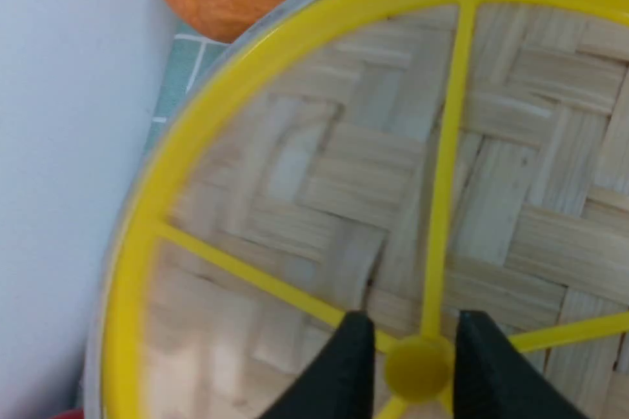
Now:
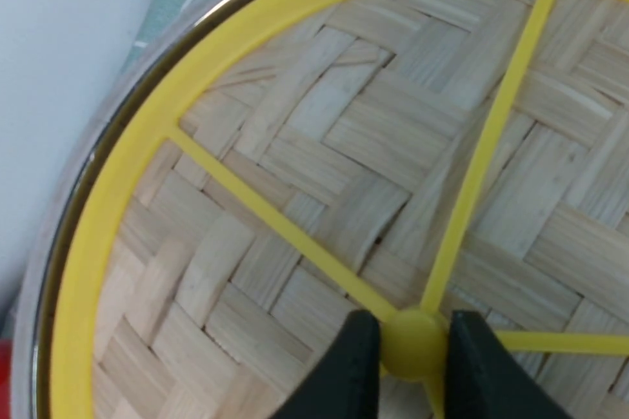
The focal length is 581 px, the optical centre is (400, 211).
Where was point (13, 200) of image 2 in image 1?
[56, 270]
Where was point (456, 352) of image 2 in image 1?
on the gripper
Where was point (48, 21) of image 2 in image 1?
[61, 104]
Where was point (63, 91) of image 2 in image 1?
[85, 164]
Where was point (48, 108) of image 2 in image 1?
[74, 182]
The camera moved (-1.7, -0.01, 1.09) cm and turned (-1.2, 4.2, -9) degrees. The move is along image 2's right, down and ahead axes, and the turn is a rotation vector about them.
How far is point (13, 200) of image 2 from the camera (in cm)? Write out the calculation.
Match in image 1: (56, 270)
Lens distortion: small
Corrected for the turn = (56, 270) rotated by (1.2, -4.2, 9) degrees = (-8, 200)
Disparity in x = -8 − 13 = -21 px
Pixels from centre = -8 − 400 = -408 px
Depth = (focal length × move right − pixels from centre × move ahead) / disparity = (581 × (-1.7) − (-408) × 1.09) / (-21) = (-987.7 − (-444.72)) / (-21) = -542.98 / (-21) = 25.9 cm
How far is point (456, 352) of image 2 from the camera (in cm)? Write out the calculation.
Match in image 1: it moves with the camera, so can't triangulate
Depth ≈ 10.3 cm
